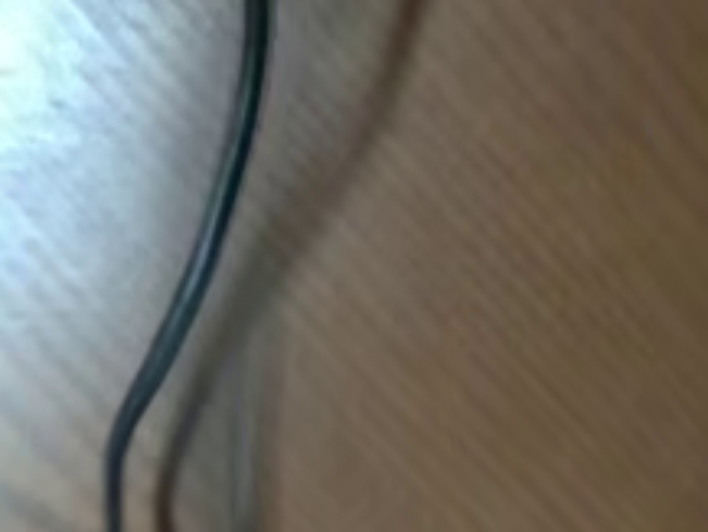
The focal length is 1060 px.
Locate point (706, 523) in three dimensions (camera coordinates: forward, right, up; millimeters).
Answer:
(233, 74, -55)

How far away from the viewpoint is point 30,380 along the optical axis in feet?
0.770

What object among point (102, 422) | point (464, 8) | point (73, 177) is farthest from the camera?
point (102, 422)

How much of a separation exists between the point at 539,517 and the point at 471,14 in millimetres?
112

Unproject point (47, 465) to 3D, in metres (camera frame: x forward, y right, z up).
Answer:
(0.246, -0.074, -0.048)

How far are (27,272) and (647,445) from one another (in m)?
0.135

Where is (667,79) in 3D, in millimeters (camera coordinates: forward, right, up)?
(190, 53, 32)

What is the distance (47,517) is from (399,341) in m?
0.103

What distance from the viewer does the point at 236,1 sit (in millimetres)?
190

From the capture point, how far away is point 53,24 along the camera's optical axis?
0.195m

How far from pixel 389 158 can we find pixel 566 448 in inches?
2.92

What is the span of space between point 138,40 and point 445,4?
0.184 feet

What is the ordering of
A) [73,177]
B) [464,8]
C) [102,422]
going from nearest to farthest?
1. [464,8]
2. [73,177]
3. [102,422]

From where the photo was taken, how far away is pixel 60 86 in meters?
0.201

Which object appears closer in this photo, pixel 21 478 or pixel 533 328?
pixel 533 328

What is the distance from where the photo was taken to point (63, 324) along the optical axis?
227 millimetres

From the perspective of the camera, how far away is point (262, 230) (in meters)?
0.211

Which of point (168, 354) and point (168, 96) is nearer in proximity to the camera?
point (168, 96)

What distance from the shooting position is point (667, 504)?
0.232 m

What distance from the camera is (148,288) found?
0.722 feet

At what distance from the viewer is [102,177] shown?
20.9 cm

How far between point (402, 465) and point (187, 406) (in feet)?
0.162
